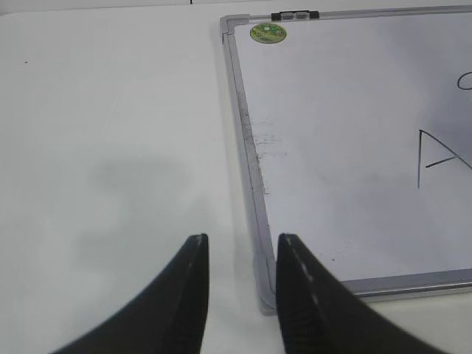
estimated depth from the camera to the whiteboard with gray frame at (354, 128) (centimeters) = 42
